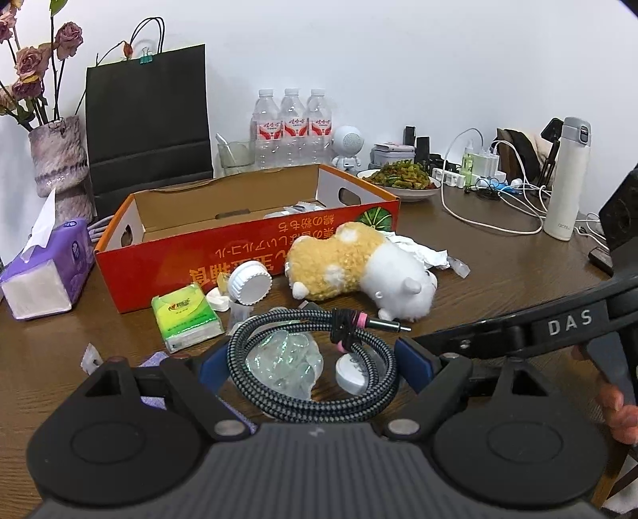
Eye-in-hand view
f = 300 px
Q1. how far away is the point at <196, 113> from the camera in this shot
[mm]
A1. 486

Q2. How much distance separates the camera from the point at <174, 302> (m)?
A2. 0.246

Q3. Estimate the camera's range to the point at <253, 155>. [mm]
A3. 654

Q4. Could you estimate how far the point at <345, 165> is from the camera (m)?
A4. 0.737

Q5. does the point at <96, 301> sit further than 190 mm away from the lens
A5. yes

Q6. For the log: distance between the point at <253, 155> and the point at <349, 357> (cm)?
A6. 61.1

